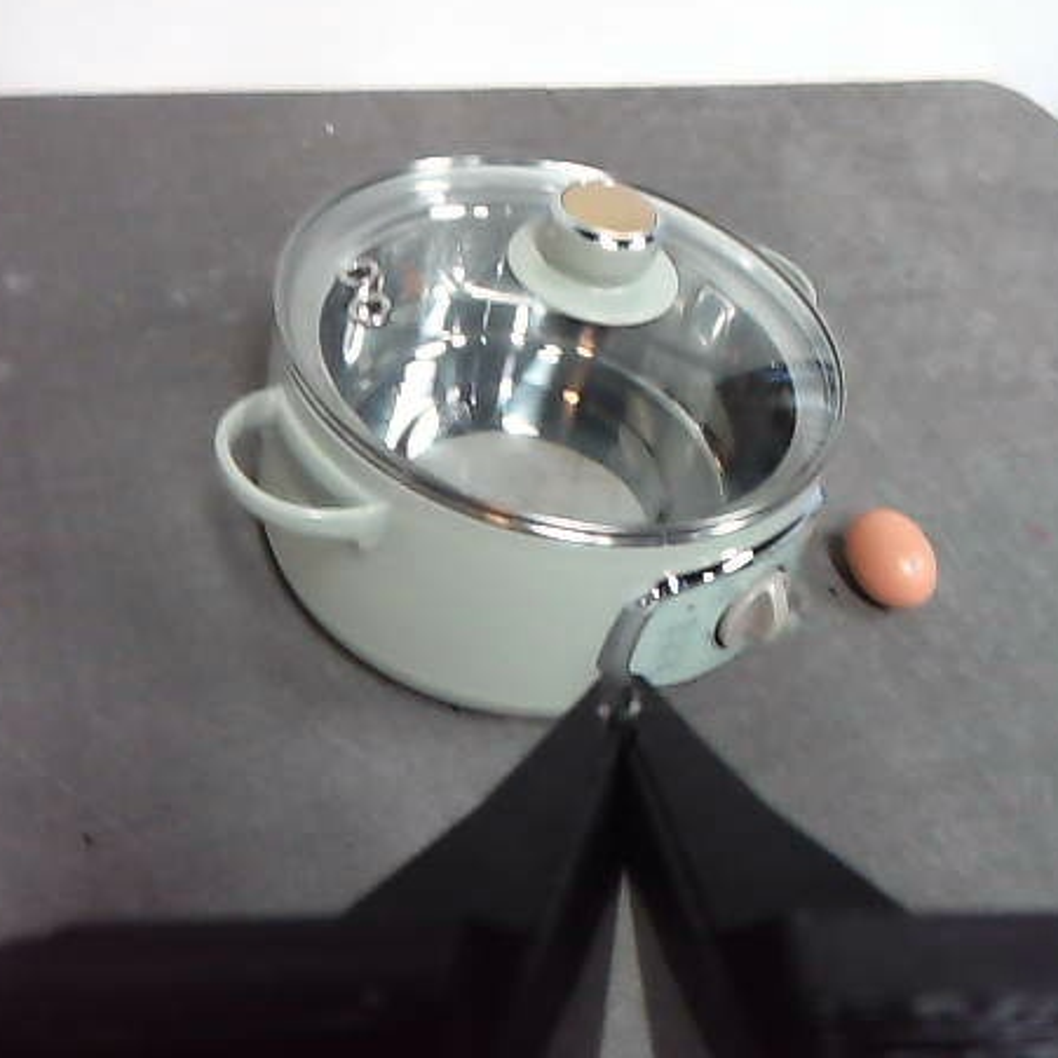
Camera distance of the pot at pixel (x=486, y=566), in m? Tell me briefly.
The depth of the pot at pixel (x=486, y=566) is 0.370 metres.

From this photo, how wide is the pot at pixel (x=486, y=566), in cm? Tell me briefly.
From the image, the width of the pot at pixel (x=486, y=566) is estimated at 21.7 centimetres.

